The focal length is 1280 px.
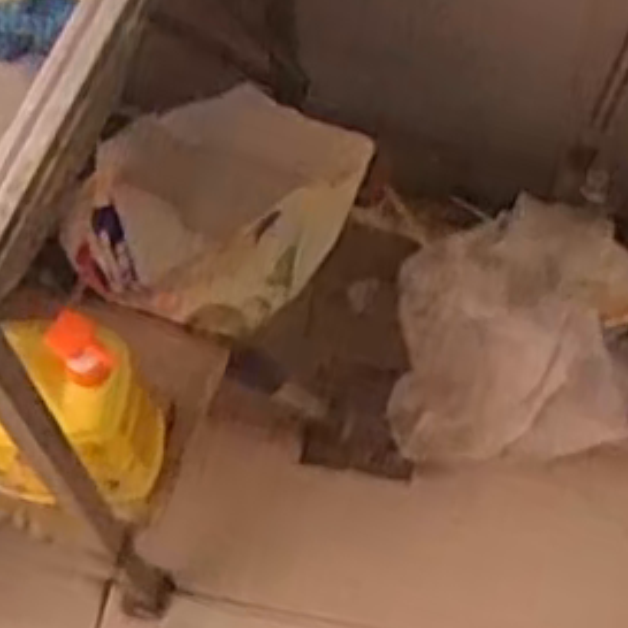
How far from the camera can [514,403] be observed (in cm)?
130.8

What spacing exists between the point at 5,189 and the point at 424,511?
0.81 meters

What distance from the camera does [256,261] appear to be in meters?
1.18

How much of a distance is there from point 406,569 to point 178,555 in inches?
9.26

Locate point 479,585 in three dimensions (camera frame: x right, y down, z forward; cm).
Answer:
(17.2, 27.7, 135.4)

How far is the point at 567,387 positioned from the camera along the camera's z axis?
49.88 inches

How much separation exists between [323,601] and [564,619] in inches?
9.69

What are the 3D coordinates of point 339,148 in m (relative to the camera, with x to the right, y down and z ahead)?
(0.021, -0.140, 1.071)

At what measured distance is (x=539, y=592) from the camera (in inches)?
52.97

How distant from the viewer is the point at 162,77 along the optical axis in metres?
1.23

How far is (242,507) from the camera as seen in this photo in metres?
1.40

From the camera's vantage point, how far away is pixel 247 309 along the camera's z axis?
1201 mm

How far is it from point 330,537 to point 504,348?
285 mm

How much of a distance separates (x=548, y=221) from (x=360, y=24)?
0.913 feet

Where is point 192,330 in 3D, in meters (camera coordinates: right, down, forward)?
(-0.111, 0.013, 1.196)

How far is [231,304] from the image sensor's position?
119.5cm

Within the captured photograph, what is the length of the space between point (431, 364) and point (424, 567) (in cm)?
21.2

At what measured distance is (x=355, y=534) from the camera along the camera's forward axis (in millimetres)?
1387

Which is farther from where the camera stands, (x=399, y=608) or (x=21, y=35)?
(x=399, y=608)
